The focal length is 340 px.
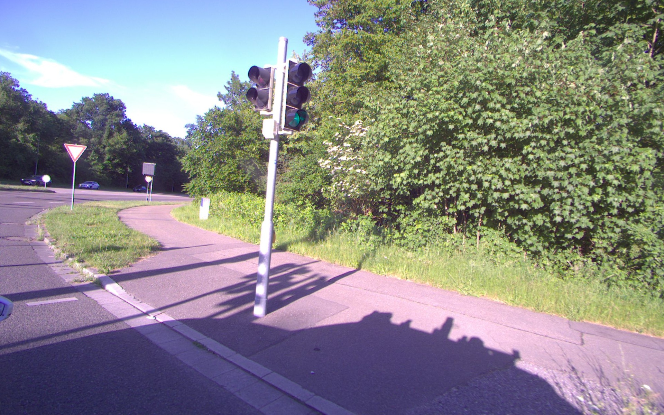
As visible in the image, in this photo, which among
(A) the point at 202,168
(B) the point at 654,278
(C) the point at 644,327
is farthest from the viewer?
(A) the point at 202,168

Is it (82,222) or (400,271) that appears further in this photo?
(82,222)

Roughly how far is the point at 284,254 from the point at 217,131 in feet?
63.4

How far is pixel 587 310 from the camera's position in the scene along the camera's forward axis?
5.72 meters

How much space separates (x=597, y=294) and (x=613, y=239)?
2.08 meters

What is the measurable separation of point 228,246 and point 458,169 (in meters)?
6.37

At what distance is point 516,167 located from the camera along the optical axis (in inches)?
286

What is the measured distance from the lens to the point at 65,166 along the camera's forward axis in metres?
69.1

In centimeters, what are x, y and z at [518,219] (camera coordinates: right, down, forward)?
(446, 6, 822)

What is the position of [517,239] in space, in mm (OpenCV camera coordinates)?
(4791, 562, 8907)

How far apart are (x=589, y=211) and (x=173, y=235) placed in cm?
1139

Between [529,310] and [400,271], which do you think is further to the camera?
[400,271]

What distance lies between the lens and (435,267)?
7.60 metres

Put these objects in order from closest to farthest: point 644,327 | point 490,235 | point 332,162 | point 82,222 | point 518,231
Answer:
point 644,327 → point 518,231 → point 490,235 → point 82,222 → point 332,162

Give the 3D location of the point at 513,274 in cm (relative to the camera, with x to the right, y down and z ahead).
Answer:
(374, 115, 710)

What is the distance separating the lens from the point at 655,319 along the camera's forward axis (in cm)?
552

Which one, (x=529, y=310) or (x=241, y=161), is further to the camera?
(x=241, y=161)

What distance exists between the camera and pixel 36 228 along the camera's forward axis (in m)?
9.95

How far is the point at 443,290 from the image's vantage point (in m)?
6.73

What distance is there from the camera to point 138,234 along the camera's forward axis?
980cm

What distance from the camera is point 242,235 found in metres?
11.3

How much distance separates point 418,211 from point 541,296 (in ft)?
12.9

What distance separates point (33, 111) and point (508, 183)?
248 feet
